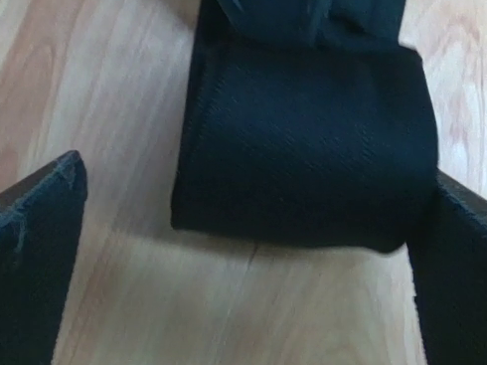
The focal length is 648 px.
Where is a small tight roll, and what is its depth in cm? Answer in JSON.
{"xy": [302, 147], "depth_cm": 12.8}
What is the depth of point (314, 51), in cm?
14.5
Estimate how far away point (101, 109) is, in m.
0.158
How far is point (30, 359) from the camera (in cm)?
11.3
